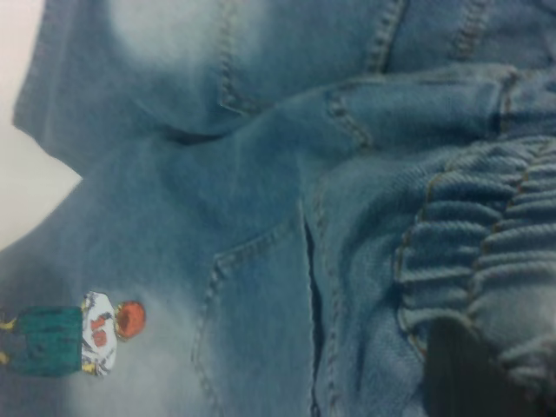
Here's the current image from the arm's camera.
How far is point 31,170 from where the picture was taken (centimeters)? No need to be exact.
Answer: Roughly 51 cm from the viewpoint.
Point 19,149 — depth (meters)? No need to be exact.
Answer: 0.52 m or so.
